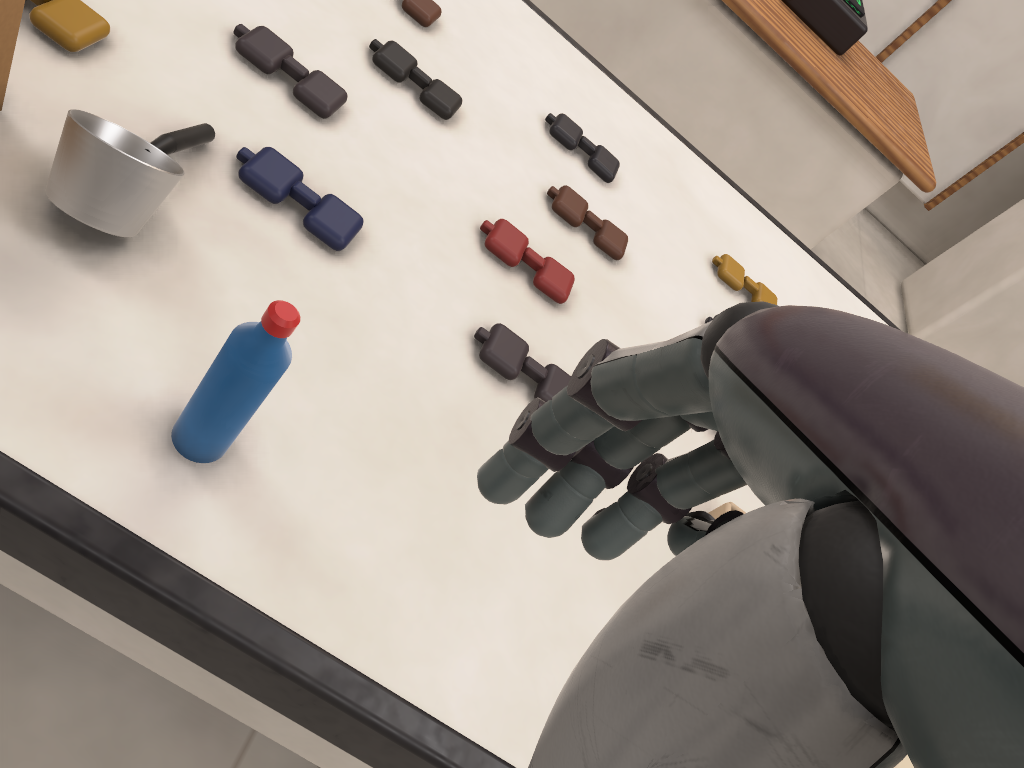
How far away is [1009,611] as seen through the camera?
0.062 metres

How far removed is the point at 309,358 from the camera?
0.873m

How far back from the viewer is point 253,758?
1366 millimetres

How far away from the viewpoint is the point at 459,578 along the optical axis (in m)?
0.837

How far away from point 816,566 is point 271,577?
0.703m

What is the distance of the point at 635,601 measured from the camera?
0.092 meters

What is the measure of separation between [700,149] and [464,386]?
2555mm

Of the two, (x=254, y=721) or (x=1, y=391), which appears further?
(x=254, y=721)

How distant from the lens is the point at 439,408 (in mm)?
946

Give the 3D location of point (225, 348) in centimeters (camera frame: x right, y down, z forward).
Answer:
(-22.7, -2.8, 64.0)

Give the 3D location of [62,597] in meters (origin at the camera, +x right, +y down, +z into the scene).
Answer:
(-0.657, 0.312, 1.181)

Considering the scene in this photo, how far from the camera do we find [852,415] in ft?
0.290

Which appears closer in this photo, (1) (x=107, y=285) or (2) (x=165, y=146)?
(1) (x=107, y=285)

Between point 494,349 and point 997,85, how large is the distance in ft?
14.175

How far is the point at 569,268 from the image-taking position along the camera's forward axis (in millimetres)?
1263

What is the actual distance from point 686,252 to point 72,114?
1069 millimetres

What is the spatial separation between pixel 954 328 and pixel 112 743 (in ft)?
13.445

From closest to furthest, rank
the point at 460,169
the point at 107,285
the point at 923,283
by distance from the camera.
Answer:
the point at 107,285, the point at 460,169, the point at 923,283

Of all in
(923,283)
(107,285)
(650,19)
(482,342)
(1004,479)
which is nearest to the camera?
(1004,479)

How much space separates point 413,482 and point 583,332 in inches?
16.93

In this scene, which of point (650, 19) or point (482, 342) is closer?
point (482, 342)

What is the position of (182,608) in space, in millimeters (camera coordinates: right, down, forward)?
(-272, 185, 666)

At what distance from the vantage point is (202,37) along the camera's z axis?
104.6cm
